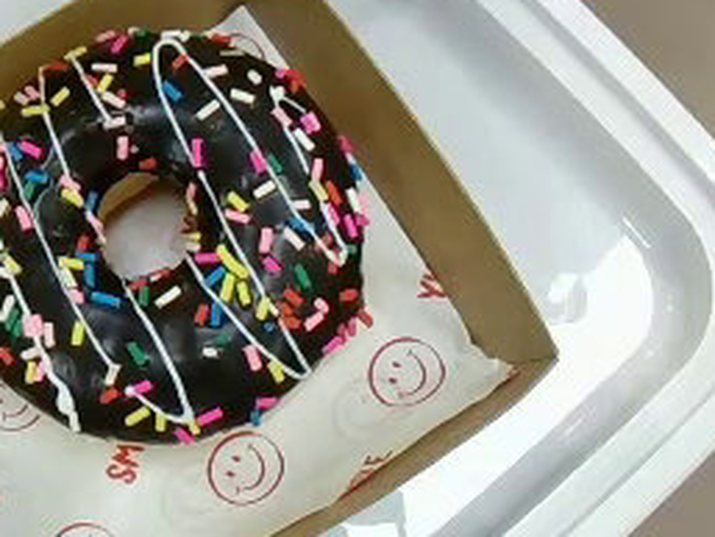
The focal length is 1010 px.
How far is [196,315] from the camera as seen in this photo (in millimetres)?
204

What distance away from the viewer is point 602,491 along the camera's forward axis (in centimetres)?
21.9

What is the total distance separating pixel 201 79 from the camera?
0.213 meters

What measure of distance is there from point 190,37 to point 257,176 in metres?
0.038

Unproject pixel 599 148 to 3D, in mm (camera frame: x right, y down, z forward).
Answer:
(60, -29, 241)

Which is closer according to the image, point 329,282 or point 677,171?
point 329,282

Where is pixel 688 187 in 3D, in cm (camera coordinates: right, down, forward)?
(8.0, -2.0, 23.4)

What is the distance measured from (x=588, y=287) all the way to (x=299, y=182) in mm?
77

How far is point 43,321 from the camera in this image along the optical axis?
7.94 inches

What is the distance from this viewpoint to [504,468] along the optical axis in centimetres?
22.8

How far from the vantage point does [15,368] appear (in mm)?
204

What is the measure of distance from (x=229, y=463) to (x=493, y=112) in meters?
0.109

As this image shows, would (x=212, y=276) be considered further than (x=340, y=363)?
No

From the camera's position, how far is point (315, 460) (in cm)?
22.6

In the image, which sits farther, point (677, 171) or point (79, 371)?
point (677, 171)

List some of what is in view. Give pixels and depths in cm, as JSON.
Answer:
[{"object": "chocolate sprinkled donut", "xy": [157, 226], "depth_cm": 24.0}]

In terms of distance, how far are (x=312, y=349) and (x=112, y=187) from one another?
0.060m

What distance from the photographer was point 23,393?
0.681ft
